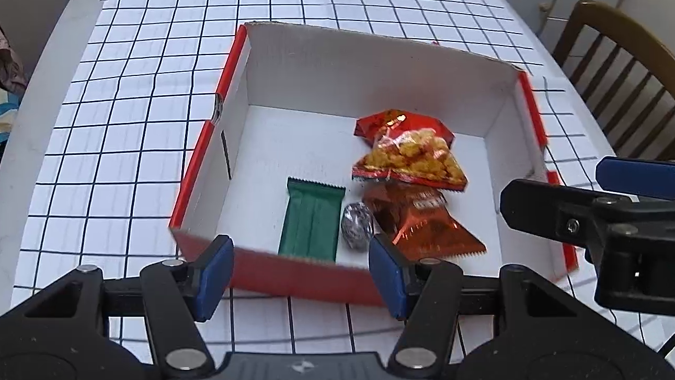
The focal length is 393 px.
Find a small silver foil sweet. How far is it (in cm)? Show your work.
Pixel: (357, 225)
Edges: (341, 227), (375, 227)
Apparent size = 375 - 341 = 34 px
Actual size ≈ 2.9 cm
Depth = focal length × actual size / apparent size = 393 × 2.9 / 34 = 33.5 cm
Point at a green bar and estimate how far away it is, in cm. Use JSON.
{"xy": [310, 223], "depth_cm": 33.8}
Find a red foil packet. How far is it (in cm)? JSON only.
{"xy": [421, 225], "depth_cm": 28.5}
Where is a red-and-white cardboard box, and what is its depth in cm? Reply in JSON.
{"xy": [374, 63], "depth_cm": 37.1}
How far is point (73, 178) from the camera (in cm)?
36.1
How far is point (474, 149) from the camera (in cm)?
41.5
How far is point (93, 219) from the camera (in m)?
0.337
